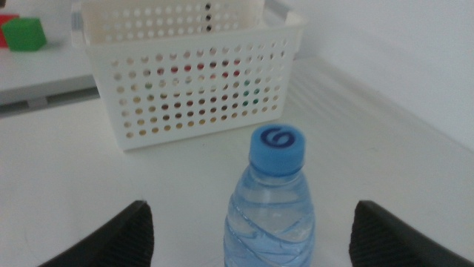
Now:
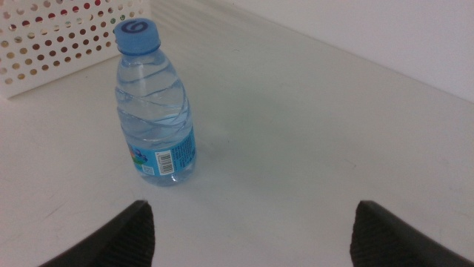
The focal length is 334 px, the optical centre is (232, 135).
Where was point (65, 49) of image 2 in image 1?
[192, 113]
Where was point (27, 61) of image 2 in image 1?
[152, 119]
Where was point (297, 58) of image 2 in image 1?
[460, 181]
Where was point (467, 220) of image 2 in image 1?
out of view
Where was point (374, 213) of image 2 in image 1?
on the gripper
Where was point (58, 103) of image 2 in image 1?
[168, 168]
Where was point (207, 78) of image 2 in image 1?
[335, 180]
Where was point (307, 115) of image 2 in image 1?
out of view
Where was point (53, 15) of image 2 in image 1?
[190, 79]
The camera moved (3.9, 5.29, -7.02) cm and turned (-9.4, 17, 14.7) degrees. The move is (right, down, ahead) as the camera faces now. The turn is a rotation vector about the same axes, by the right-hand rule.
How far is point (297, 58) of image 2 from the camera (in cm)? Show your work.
In image 1: (460, 181)
Lens distortion: small
With the camera's turn undone = (460, 181) rotated by (9.4, -17, -14.7) degrees = (334, 84)
Parallax in x = 334 - 297 = 37 px
Pixels from centre = 334 - 232 = 102 px
Depth = (focal length * move right - pixels from centre * move ahead) / parallax = (334 * 3.9 - 102 * (-7.02)) / 37 = (1302.6 - (-716.04)) / 37 = 2018.64 / 37 = 54.6 cm
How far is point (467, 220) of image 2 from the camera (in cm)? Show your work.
In image 1: out of view, so can't triangulate
Estimated depth: about 33.0 cm
